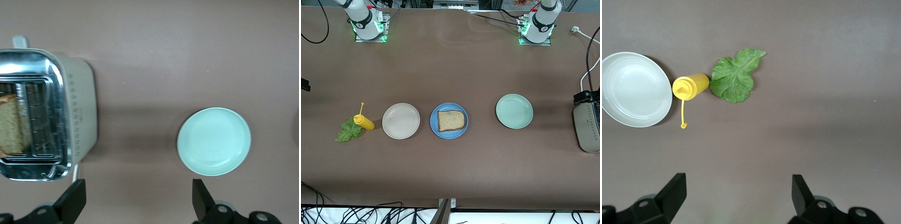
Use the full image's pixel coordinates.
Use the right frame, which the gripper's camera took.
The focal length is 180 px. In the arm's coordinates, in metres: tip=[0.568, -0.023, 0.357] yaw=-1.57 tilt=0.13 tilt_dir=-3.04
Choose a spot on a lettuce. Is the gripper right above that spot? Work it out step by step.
Lettuce: pixel (735, 77)
Spot straight below the gripper: (745, 103)
Gap right in the image ≈ -0.027 m
Gap up in the image ≈ 0.073 m
Image right, in the arm's axes = (cos(yaw), sin(yaw)) = (cos(-1.57), sin(-1.57)) = (0.001, -1.000)
Image up, in the arm's axes = (-sin(yaw), cos(yaw)) = (1.000, 0.001)
Move = gap right * image right + gap up * image up = -0.027 * (0.001, -1.000) + 0.073 * (1.000, 0.001) = (0.073, 0.027) m
Target = tip + move = (0.568, -0.023) + (0.073, 0.027) = (0.641, 0.004) m
Distance to move = sqrt(0.073^2 + 0.027^2) = 0.078 m
Lined up (within 0.02 m)? 0.078 >= 0.02, so no
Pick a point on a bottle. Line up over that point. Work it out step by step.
Bottle: pixel (690, 87)
Spot straight below the gripper: (745, 103)
Gap right in the image ≈ -0.104 m
Gap up in the image ≈ 0.062 m
Image right, in the arm's axes = (cos(yaw), sin(yaw)) = (cos(-1.57), sin(-1.57)) = (0.001, -1.000)
Image up, in the arm's axes = (-sin(yaw), cos(yaw)) = (1.000, 0.001)
Move = gap right * image right + gap up * image up = -0.104 * (0.001, -1.000) + 0.062 * (1.000, 0.001) = (0.062, 0.104) m
Target = tip + move = (0.568, -0.023) + (0.062, 0.104) = (0.630, 0.081) m
Distance to move = sqrt(0.062^2 + 0.104^2) = 0.121 m
Lined up already (within 0.02 m)? 0.121 >= 0.02, so no
